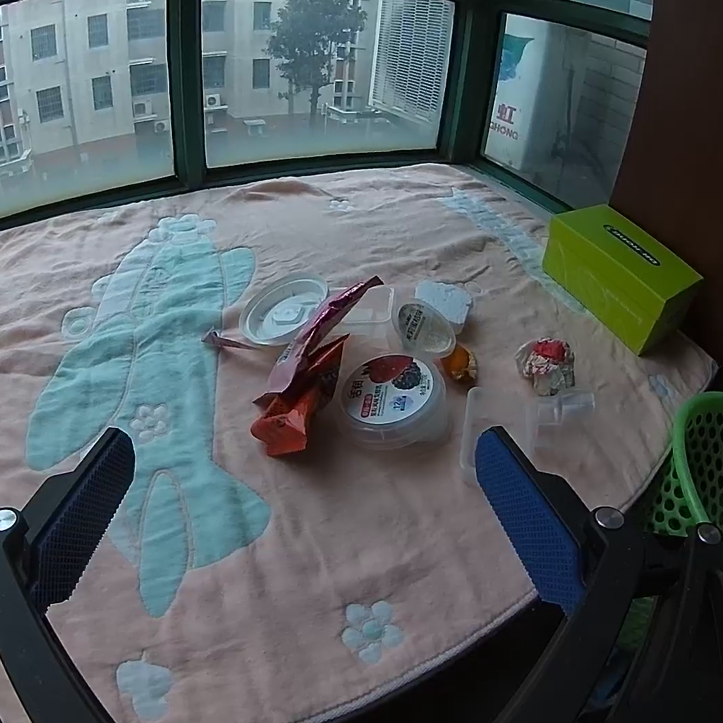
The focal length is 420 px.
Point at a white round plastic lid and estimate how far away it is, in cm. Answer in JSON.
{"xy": [276, 312], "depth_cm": 42.6}
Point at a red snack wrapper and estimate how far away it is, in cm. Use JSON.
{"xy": [300, 352], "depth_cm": 30.6}
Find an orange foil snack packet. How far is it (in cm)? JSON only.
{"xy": [285, 423], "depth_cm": 28.1}
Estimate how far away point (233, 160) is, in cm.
75.9
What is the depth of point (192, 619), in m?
0.205
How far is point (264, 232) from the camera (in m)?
0.589
